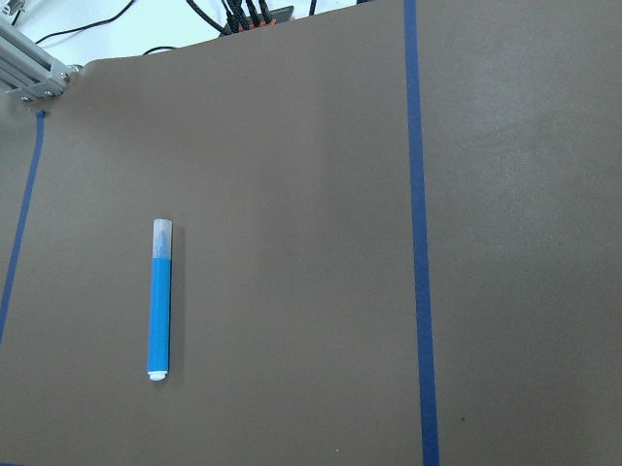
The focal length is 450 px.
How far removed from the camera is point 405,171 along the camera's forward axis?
34.5cm

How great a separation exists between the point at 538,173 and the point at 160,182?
318 millimetres

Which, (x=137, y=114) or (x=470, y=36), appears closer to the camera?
(x=470, y=36)

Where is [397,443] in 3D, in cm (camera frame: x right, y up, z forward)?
(5.6, -13.8, 29.2)

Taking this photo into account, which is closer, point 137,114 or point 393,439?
point 393,439

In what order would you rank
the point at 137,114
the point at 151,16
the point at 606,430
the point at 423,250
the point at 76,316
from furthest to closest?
the point at 151,16 → the point at 137,114 → the point at 76,316 → the point at 423,250 → the point at 606,430

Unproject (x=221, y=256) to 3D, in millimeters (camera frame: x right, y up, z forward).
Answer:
(-75, -21, 375)

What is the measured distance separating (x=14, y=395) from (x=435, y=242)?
0.391m

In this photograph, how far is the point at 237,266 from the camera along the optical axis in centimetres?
36.8

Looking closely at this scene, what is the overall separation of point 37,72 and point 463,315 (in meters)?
0.469

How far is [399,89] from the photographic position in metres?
0.367

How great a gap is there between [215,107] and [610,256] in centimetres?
34.2

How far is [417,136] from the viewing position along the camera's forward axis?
35.0cm

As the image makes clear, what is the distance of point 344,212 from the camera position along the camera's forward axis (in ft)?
1.153

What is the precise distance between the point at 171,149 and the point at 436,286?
0.275m

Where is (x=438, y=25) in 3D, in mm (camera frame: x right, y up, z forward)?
(106, 172, 373)

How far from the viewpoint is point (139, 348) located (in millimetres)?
374

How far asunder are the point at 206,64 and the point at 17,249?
0.267 metres

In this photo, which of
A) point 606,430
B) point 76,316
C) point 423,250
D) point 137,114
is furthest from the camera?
point 137,114

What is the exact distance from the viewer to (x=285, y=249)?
359 millimetres

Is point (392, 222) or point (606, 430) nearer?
point (606, 430)

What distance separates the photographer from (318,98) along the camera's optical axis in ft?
1.280

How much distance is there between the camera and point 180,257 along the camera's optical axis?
38.8cm
